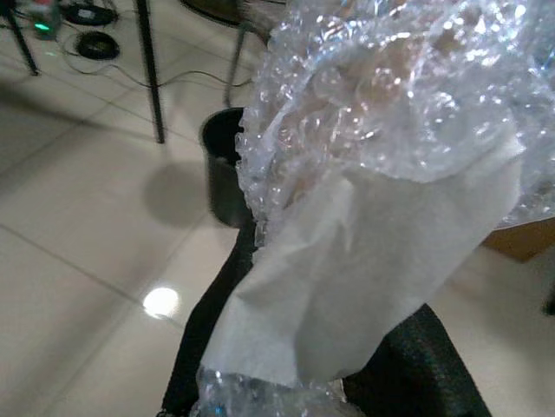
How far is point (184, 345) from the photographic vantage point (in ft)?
0.229

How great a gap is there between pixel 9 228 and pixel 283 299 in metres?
1.081

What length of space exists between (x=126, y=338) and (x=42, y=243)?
1.118 ft

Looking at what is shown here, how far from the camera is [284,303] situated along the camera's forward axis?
0.063 meters

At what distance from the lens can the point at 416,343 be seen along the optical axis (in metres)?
0.063

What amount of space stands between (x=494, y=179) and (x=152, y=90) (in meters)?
1.065

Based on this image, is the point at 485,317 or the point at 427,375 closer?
the point at 427,375

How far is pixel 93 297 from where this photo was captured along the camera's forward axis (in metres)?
0.825

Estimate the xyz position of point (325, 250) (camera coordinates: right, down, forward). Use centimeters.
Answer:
(0.8, 0.8, 6.2)

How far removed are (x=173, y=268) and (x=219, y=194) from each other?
0.221 metres

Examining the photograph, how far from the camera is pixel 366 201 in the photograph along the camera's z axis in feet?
0.198

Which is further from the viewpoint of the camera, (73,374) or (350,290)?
(73,374)

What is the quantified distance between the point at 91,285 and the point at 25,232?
239 millimetres

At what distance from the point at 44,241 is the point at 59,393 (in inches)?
14.53

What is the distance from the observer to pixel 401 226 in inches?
2.41

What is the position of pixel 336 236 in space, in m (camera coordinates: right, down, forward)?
(0.010, 0.006, 0.061)

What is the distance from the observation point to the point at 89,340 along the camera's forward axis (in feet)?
2.534

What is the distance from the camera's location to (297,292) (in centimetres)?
6.4

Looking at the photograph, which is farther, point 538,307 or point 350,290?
point 538,307

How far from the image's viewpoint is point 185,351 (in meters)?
0.068

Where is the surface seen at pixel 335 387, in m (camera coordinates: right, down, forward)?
(0.011, 0.035, 0.067)
